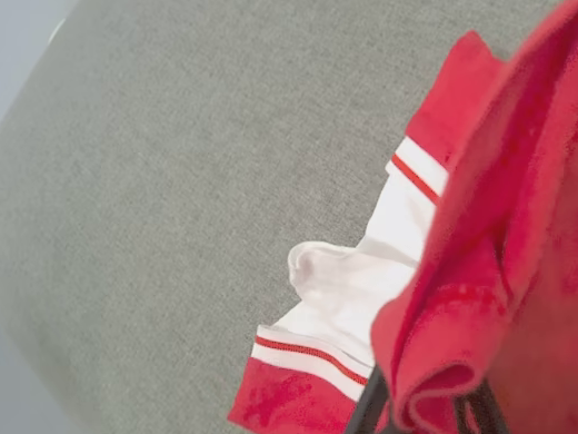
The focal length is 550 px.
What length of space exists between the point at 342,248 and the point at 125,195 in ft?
0.58

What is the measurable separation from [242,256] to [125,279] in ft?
0.30

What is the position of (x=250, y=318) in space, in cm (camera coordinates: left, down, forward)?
(1.9, 5.2, 28.7)

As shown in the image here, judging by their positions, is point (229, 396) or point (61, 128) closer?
point (229, 396)

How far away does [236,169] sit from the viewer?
325 mm

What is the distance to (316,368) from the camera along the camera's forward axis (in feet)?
0.77

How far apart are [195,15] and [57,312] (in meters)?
0.22

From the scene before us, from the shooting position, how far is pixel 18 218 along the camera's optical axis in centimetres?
44.6

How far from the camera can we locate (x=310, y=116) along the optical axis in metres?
0.31

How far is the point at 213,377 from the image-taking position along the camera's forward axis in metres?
0.29

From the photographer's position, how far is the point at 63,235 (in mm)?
404

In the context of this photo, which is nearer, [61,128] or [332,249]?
[332,249]

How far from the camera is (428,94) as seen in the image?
265 millimetres

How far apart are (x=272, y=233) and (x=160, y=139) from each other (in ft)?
0.39

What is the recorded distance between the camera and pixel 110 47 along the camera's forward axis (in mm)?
449

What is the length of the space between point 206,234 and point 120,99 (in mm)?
142

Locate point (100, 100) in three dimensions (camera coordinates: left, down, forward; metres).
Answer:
(0.127, -0.079, 0.428)

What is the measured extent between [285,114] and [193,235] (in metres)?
0.09

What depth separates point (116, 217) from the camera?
0.37 m

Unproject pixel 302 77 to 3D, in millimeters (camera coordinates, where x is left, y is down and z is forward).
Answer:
(-9, -77, 319)
